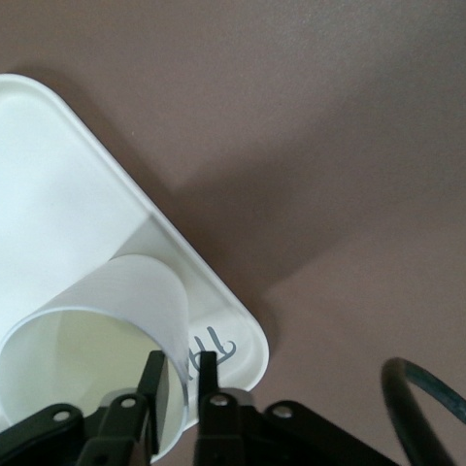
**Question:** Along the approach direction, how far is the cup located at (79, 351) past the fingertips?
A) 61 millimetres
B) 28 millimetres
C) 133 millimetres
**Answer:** B

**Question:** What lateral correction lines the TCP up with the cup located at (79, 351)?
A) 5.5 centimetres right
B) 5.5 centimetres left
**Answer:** B

